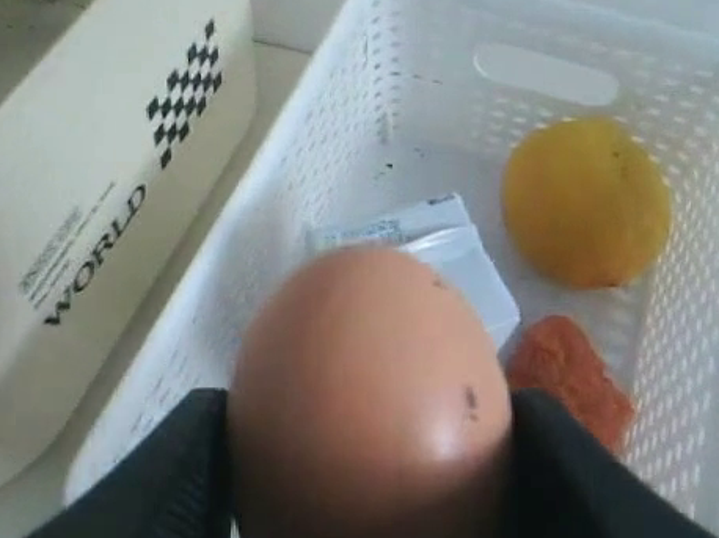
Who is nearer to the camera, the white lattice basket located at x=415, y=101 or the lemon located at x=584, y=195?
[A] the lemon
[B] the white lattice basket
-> [A]
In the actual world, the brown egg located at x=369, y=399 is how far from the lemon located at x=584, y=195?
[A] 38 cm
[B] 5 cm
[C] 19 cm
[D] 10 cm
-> [C]
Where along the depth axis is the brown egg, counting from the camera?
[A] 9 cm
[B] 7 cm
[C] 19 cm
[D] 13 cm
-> [A]
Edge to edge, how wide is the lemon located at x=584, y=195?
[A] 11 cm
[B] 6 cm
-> [B]
